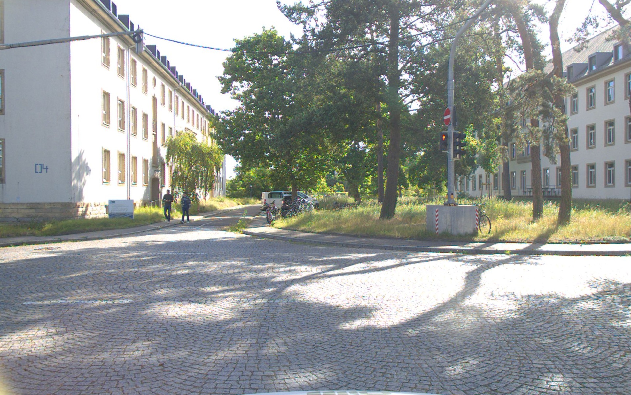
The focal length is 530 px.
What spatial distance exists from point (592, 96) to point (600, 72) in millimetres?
3127

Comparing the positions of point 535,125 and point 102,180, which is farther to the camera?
point 102,180

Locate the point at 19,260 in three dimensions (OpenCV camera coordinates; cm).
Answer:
(-730, 153, 1286)

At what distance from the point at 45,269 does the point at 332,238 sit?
31.9 feet

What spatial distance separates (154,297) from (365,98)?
17395 millimetres

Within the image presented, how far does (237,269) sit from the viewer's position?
10.7 metres

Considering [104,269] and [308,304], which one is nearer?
[308,304]

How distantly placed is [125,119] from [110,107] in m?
3.11

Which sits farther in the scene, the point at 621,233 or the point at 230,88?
the point at 230,88

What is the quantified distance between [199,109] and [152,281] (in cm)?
5941

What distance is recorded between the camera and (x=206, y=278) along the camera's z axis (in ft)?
31.7

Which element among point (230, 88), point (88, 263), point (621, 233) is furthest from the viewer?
point (230, 88)

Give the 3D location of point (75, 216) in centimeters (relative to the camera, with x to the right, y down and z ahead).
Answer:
(-1310, 113, 2838)

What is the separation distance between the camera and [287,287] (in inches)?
346

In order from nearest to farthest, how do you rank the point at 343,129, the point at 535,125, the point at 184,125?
the point at 535,125
the point at 343,129
the point at 184,125

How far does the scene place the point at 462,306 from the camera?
7266mm

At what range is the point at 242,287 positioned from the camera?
28.9 feet

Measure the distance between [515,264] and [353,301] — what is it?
5.26 m

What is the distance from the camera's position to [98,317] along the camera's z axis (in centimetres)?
666

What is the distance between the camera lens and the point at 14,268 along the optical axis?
37.4ft

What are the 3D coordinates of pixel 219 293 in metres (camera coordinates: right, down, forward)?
(-1.57, 1.46, 8.24)

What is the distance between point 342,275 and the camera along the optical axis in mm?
9969

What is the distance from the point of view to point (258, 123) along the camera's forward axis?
35336 millimetres
